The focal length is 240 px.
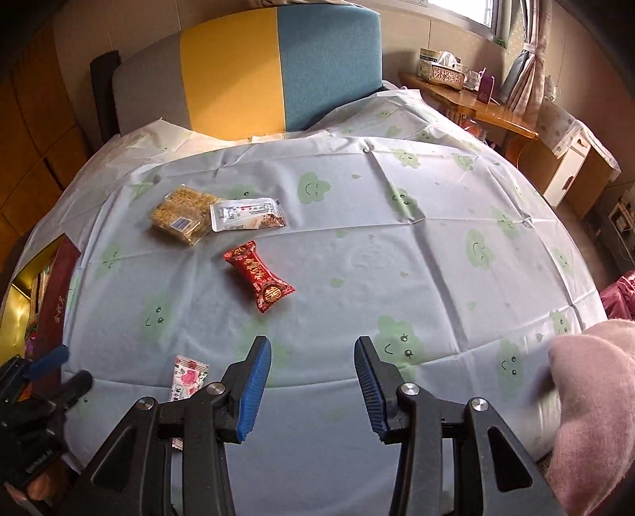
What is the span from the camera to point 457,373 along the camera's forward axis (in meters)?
0.182

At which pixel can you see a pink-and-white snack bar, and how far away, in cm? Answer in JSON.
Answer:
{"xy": [187, 377], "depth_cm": 17.7}

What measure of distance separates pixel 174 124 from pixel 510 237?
3.669ft

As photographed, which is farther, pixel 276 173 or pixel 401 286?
pixel 276 173

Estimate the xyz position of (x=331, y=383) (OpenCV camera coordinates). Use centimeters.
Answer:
(1.6, 8.7, 18.7)

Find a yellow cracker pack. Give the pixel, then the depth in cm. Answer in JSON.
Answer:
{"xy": [183, 214], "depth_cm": 27.6}

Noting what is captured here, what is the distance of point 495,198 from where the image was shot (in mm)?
315

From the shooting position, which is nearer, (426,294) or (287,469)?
(287,469)

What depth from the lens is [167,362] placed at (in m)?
0.195

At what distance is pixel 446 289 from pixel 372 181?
0.188m

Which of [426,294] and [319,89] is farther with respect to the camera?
[319,89]

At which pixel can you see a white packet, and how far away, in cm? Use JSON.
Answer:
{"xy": [248, 214], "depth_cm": 27.4}

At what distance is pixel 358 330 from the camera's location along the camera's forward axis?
0.697 feet

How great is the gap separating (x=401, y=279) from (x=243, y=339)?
16.7 cm

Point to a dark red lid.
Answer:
(58, 294)

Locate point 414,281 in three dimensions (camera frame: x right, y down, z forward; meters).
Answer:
(0.107, 0.005, 0.239)

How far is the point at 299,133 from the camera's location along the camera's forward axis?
0.790m

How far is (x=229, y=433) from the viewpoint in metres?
0.062

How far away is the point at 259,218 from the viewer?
0.903 feet

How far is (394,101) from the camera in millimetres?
608

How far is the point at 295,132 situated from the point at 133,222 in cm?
71.5

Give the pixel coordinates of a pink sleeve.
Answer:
[591, 397]

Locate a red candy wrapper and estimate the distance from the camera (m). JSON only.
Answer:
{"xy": [259, 276], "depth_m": 0.229}
